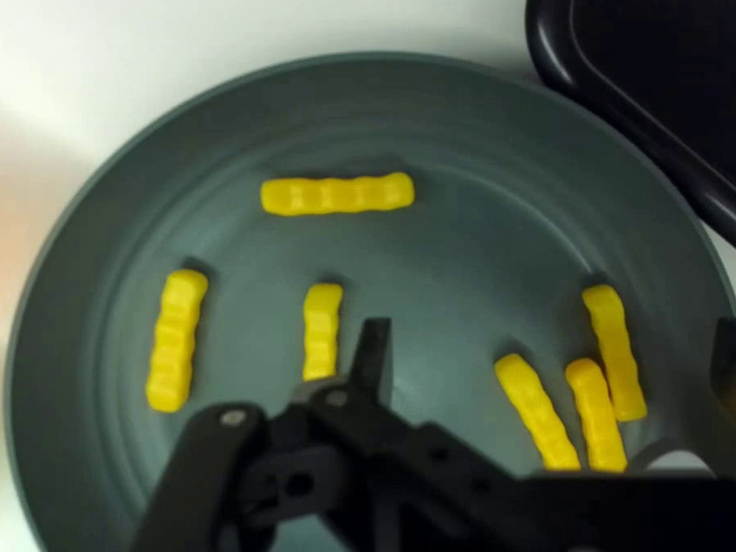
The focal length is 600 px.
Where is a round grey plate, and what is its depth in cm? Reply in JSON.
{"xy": [545, 216], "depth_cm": 21.5}
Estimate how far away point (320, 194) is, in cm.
20.6
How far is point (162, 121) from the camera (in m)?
0.180
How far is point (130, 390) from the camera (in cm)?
21.9
